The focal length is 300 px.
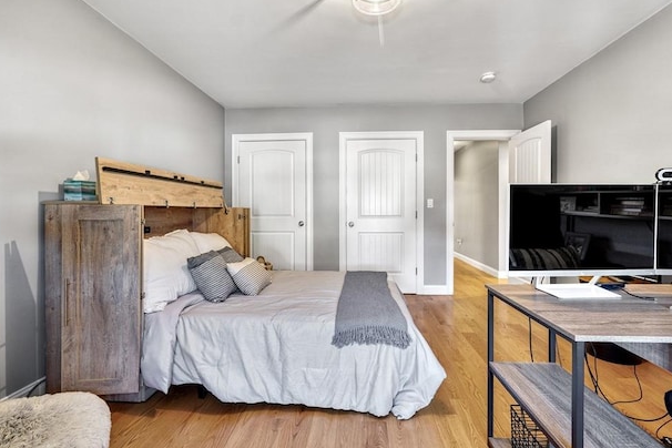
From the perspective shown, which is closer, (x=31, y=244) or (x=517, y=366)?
(x=517, y=366)

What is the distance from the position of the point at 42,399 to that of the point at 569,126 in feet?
13.7

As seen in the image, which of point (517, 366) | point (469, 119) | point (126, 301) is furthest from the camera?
point (469, 119)

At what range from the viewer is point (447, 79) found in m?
3.06

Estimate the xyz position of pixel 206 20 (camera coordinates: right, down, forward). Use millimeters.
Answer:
(-915, -1448, 2158)

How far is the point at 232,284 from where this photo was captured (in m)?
2.10

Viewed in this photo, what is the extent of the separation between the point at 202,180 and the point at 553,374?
296 centimetres

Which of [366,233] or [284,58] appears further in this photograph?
[366,233]

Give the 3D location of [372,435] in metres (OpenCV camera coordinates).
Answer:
(0.18, 1.05, 1.50)

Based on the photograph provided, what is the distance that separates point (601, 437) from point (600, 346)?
159cm

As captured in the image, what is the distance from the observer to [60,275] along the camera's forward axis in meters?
1.71

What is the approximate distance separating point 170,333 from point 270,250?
233cm

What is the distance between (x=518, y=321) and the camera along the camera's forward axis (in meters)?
2.94

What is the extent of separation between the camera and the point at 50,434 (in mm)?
1021

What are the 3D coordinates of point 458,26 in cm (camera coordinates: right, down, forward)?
(91, -146, 219)

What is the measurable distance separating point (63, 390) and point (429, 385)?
195 centimetres

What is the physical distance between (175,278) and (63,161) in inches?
38.3

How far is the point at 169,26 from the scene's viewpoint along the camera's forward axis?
2.24m

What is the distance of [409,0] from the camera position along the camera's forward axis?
6.34ft

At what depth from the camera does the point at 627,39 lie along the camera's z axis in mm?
2253

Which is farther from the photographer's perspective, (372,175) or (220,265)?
(372,175)

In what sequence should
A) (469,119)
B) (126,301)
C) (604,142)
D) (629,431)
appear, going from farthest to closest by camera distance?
(469,119) → (604,142) → (126,301) → (629,431)

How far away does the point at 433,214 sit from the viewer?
12.5ft
